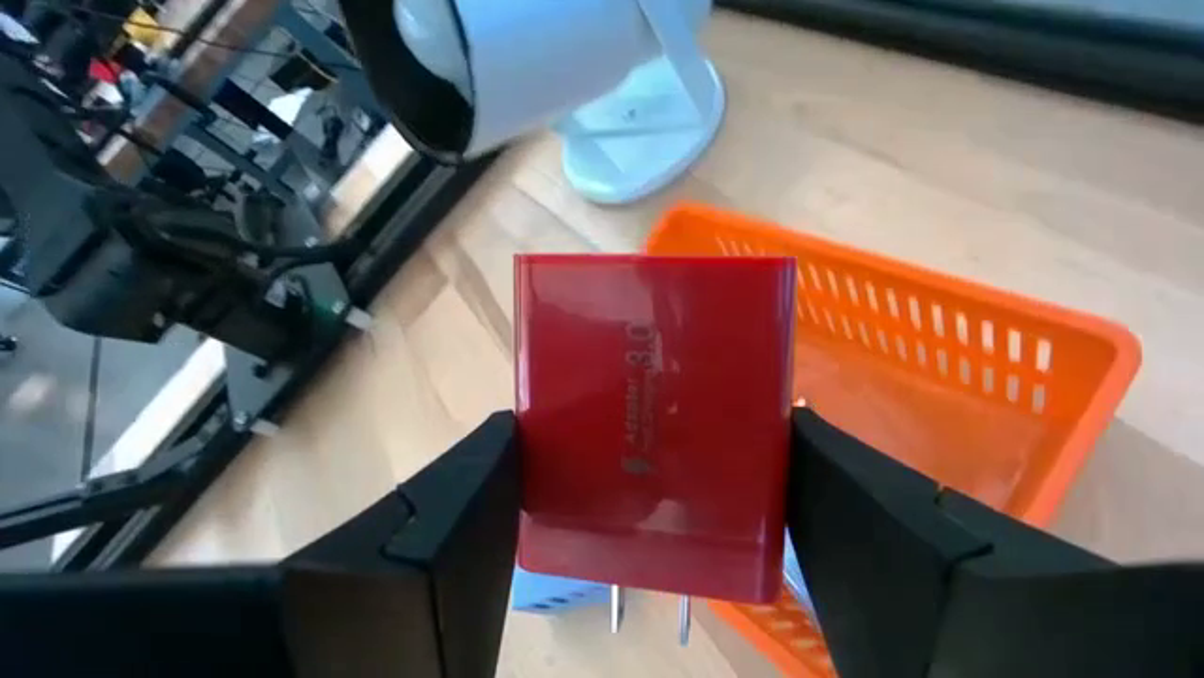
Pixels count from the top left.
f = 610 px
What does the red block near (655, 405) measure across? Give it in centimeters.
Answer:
Just about 4.3 cm.
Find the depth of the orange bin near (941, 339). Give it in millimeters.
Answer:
Roughly 191 mm.
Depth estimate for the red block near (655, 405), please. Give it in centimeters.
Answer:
Estimated at 9.6 cm.
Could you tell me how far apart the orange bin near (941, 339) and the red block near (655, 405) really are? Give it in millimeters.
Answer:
They're about 138 mm apart.
